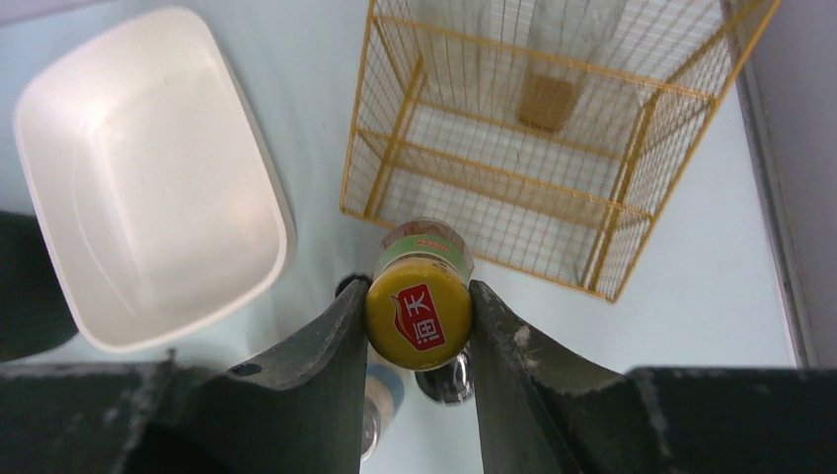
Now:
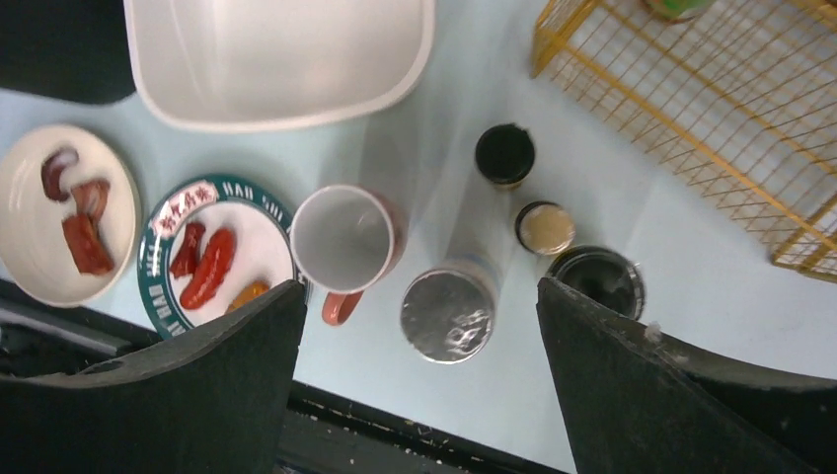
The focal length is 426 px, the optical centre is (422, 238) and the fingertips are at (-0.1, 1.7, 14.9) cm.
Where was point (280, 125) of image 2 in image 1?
[208, 319]
